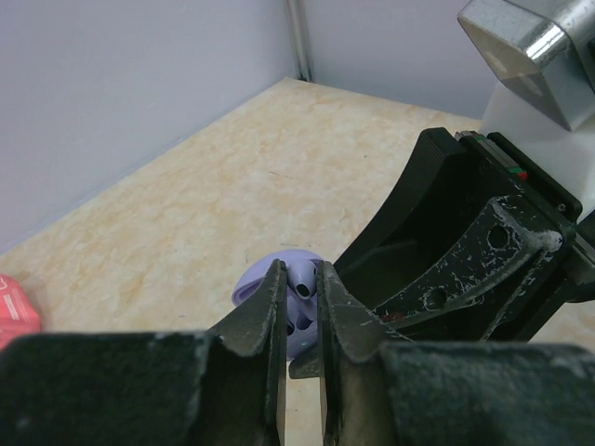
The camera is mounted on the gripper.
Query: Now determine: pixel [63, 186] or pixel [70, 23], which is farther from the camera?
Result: pixel [63, 186]
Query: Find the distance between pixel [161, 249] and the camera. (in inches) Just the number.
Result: 19.7
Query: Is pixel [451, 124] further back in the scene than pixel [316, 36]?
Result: no
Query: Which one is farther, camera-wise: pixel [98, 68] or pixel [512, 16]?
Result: pixel [98, 68]
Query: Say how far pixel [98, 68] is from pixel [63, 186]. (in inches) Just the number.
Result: 7.8
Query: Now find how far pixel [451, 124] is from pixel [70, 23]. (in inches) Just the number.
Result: 23.3
